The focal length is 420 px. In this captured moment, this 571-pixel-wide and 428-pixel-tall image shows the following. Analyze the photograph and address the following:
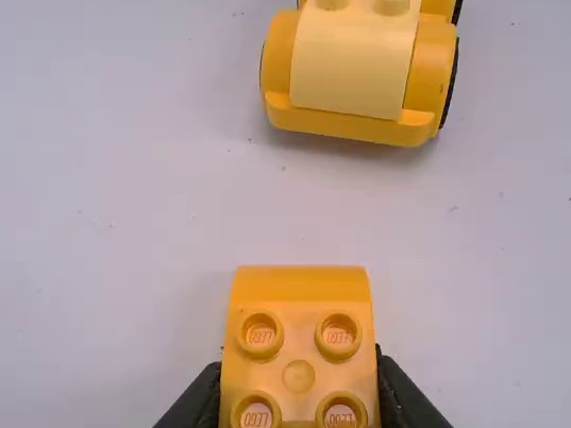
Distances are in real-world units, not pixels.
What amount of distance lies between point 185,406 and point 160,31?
0.538 feet

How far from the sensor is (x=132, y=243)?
0.415 feet

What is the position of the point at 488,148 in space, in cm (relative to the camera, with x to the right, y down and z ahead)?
(6.7, -2.2, 13.5)

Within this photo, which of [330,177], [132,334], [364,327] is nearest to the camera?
[364,327]

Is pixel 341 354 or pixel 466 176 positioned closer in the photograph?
pixel 341 354

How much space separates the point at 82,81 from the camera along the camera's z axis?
0.170 m

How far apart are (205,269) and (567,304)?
9.9 cm

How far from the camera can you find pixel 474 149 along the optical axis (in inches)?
5.33

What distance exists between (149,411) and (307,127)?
3.55 inches

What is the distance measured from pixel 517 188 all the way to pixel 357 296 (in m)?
0.071

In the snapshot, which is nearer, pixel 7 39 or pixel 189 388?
pixel 189 388

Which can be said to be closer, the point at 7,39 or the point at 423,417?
the point at 423,417

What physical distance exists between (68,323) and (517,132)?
0.151 m

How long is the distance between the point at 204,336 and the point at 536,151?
0.388 ft

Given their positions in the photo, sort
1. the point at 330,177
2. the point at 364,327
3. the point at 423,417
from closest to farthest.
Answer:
the point at 423,417
the point at 364,327
the point at 330,177

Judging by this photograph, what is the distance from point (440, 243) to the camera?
11.8cm

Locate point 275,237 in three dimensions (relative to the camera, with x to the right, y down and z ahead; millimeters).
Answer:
(-3, 7, 124)

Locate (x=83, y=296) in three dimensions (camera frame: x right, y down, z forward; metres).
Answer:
(-0.057, 0.024, 0.118)

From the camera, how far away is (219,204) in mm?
132

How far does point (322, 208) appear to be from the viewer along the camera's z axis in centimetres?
12.8

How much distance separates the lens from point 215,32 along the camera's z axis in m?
0.180

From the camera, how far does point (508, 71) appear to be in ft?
0.504

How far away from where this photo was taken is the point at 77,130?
155 mm
